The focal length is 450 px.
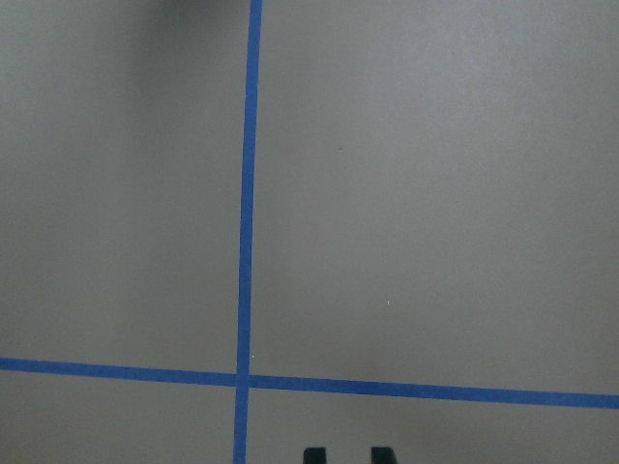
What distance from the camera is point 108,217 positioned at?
37.1 centimetres

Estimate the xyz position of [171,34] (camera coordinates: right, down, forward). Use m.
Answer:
(-0.117, -0.166, 0.376)

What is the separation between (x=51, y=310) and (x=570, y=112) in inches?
17.49

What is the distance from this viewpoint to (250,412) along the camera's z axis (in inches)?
13.76

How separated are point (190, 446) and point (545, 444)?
0.271 m

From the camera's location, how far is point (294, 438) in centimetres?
34.5

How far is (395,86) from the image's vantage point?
356 millimetres

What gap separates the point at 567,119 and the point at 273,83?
9.11 inches

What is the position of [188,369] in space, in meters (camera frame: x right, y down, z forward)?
(-0.097, 0.111, 0.356)

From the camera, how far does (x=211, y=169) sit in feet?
1.198

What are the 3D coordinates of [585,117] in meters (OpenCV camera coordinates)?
(0.211, -0.087, 0.341)

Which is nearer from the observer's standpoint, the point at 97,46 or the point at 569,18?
the point at 569,18

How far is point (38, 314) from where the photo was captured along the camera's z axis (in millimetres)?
371

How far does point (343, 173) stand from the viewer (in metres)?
0.355

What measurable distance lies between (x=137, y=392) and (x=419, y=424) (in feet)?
0.732

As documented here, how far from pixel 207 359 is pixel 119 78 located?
0.246m

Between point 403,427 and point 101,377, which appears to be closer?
point 403,427

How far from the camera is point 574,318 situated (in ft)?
1.091

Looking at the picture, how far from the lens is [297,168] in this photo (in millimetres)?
359

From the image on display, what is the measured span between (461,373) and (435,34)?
0.266 m
